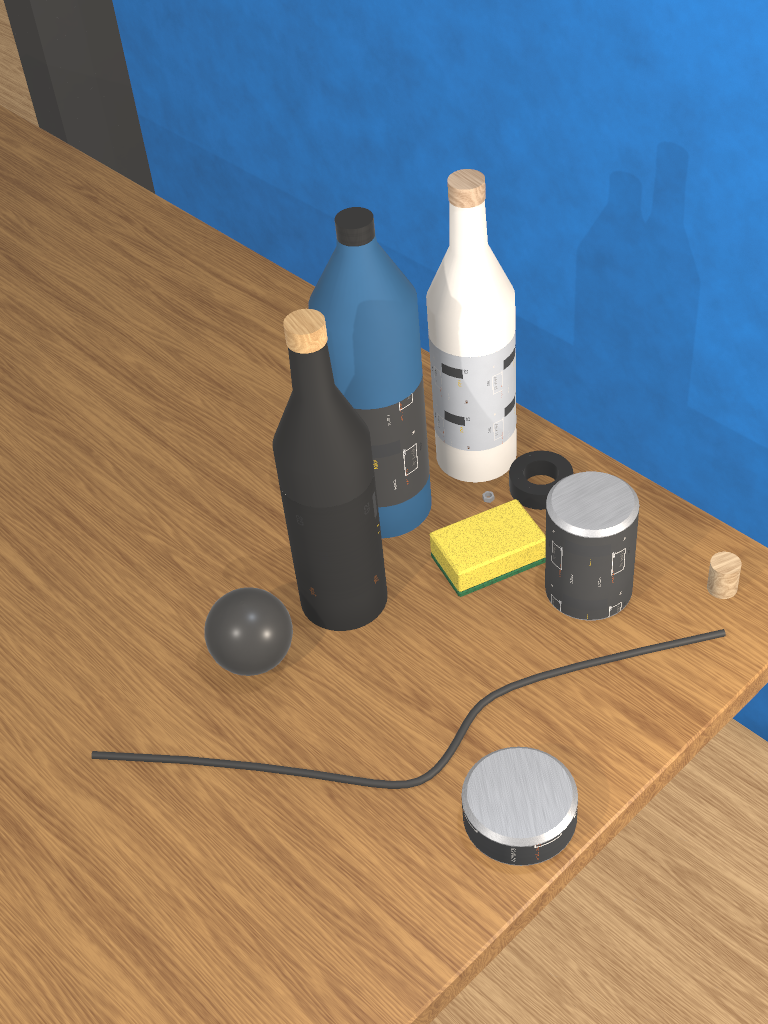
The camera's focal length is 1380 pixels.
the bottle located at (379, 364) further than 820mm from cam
yes
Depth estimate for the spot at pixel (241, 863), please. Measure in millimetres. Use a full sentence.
The distance from the camera to the spot at pixel (241, 863) is 1026mm.
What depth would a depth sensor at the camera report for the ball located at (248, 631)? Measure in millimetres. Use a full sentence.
The picture puts the ball located at (248, 631) at a depth of 1100mm.
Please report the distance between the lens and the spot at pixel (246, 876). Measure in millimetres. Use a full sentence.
Relative to the camera, the spot at pixel (246, 876) sits at a depth of 1019mm.
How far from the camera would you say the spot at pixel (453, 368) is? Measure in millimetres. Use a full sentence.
The camera is separated from the spot at pixel (453, 368) by 1196mm.
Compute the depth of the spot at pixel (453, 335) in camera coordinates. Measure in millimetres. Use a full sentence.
The camera's distance to the spot at pixel (453, 335) comes out to 1170mm.
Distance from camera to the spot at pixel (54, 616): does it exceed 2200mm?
no
